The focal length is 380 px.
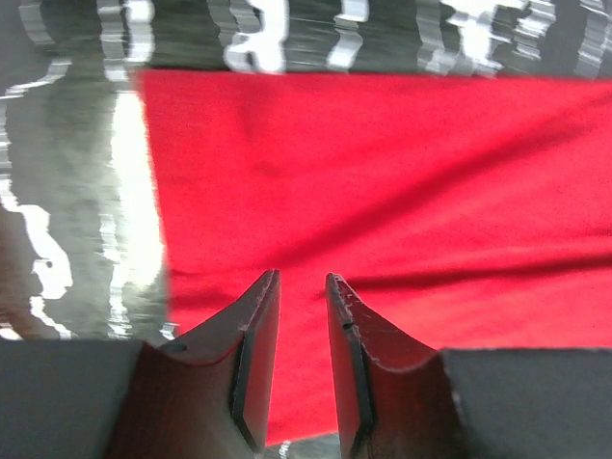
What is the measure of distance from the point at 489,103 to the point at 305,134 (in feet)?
0.313

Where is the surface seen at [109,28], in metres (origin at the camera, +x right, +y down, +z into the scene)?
(-0.080, -0.081, 0.151)

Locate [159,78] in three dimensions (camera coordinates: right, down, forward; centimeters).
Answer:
(-6.3, -6.5, 16.2)

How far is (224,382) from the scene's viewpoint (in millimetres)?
57

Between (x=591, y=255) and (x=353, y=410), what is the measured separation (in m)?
0.245

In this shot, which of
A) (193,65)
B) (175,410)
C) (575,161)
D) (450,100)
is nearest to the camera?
(175,410)

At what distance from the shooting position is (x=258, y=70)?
0.551 feet

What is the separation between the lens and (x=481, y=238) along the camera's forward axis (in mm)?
219

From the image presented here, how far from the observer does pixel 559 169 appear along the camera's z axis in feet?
0.687

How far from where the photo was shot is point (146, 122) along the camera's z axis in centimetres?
16.8

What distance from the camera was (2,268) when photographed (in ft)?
0.603

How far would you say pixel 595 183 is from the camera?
0.219 m

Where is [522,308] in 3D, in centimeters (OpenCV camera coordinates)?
(14.6, 5.3, 24.9)

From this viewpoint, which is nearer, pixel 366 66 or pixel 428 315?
pixel 366 66

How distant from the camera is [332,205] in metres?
0.198

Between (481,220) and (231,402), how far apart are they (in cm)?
19.1

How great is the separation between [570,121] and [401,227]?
106mm

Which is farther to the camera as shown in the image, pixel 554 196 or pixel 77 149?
pixel 554 196

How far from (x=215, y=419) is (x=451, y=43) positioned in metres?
0.189

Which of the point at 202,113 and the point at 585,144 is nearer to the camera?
the point at 202,113

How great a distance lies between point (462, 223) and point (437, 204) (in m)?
0.021

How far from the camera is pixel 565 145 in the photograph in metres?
0.204

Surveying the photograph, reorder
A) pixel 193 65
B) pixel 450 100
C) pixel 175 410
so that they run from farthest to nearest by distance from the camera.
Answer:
pixel 450 100 → pixel 193 65 → pixel 175 410
